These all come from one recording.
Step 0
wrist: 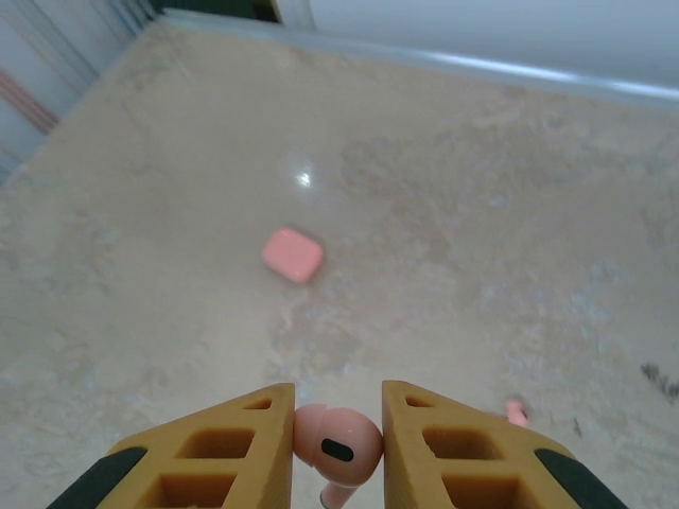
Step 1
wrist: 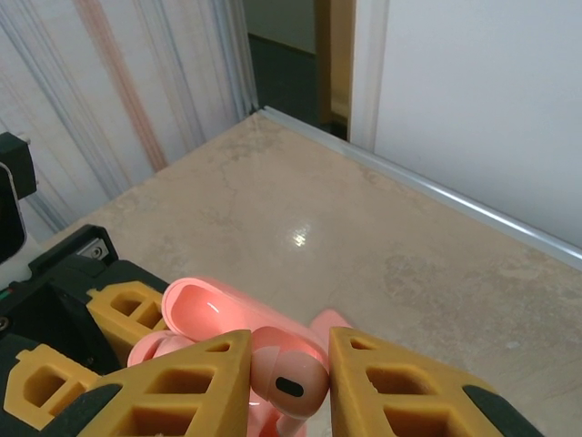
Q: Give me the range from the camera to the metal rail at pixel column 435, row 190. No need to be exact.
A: 595 mm
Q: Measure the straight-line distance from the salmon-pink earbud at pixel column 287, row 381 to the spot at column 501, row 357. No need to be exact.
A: 415 mm
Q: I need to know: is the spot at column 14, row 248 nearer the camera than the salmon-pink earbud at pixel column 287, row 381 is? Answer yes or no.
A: No
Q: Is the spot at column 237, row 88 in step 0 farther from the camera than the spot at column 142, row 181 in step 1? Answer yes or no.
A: No
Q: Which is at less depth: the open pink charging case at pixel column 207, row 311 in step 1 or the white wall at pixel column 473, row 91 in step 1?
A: The open pink charging case
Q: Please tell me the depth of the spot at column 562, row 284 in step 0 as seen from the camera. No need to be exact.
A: 359 mm
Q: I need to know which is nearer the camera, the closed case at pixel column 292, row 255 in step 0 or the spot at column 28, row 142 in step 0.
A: The closed case at pixel column 292, row 255 in step 0
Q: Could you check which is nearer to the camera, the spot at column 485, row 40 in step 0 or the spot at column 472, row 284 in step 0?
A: The spot at column 472, row 284 in step 0
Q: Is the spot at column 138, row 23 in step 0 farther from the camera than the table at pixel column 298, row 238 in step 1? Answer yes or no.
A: Yes
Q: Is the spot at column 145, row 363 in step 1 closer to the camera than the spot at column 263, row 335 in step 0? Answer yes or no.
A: Yes
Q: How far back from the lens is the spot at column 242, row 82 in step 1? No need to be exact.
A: 795 mm
